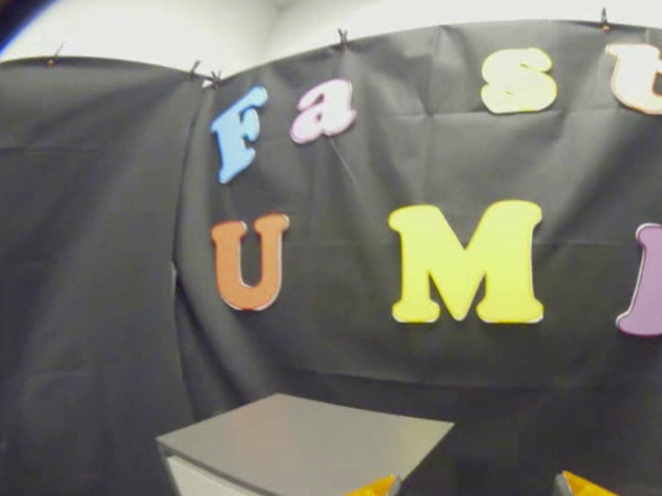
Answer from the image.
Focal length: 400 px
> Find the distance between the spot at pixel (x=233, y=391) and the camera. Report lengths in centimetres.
Its depth is about 112.2 centimetres.
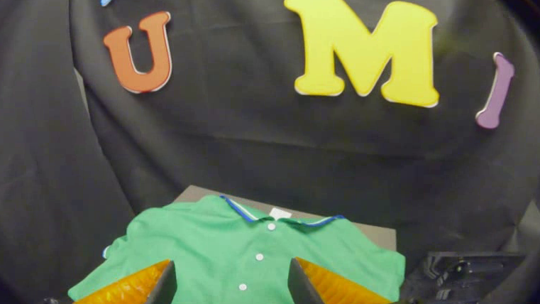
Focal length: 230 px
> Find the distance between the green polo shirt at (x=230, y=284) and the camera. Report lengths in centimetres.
Its depth is about 19.5 centimetres.
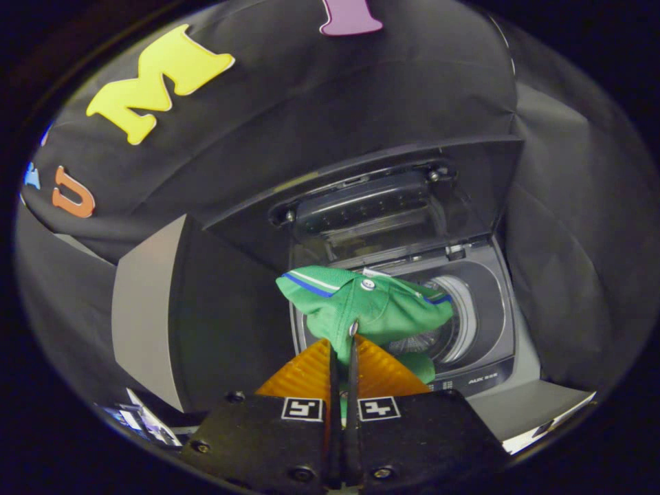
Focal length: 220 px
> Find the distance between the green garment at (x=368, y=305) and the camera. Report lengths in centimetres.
Its depth is about 14.5 centimetres.
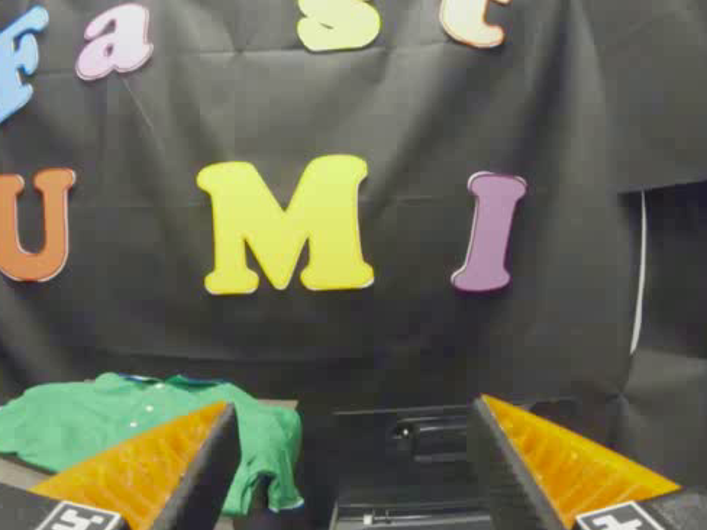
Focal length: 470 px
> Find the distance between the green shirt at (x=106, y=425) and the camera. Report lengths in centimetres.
Its depth is about 49.8 centimetres.
